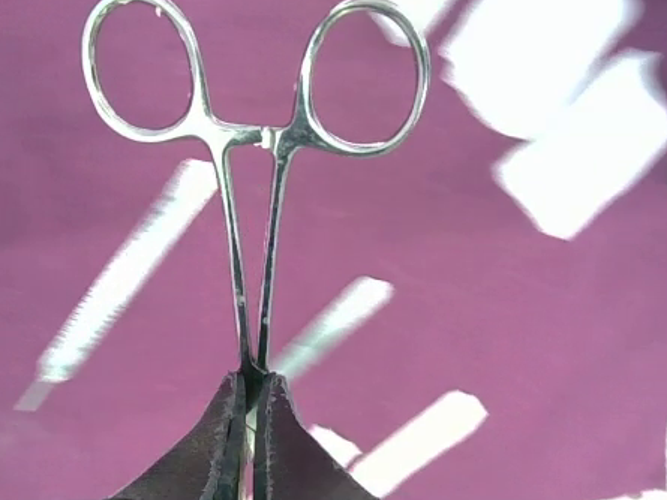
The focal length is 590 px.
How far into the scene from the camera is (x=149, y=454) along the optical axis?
0.249m

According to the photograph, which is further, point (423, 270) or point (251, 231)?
point (423, 270)

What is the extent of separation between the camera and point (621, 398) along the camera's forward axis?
0.321m

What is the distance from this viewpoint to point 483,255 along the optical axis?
259mm

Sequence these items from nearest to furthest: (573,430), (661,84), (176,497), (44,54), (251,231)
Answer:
1. (176,497)
2. (44,54)
3. (251,231)
4. (661,84)
5. (573,430)

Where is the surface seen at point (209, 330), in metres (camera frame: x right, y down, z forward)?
(-0.051, 0.033, 0.234)

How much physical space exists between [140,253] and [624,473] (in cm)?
30.7

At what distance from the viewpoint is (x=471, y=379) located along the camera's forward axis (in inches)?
11.20

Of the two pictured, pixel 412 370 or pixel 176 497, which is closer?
pixel 176 497

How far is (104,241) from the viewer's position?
208 mm

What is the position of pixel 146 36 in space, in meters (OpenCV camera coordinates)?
(-0.061, -0.069, 0.188)

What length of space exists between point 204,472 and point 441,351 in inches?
7.99

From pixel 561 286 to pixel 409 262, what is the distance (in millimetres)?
80

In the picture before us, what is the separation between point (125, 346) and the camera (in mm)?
226

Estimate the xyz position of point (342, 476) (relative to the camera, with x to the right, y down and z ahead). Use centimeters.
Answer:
(0.1, 3.3, 8.4)

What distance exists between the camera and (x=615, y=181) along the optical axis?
26.3 cm

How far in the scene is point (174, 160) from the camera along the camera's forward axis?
0.205 m

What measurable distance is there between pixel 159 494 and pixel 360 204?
171 millimetres

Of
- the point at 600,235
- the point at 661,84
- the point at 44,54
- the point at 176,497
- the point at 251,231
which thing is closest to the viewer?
the point at 176,497

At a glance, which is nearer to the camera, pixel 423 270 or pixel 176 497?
pixel 176 497

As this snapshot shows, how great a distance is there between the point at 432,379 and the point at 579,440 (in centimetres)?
11.0

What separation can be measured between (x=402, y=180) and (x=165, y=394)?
13.2 centimetres

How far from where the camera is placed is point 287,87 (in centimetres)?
20.7
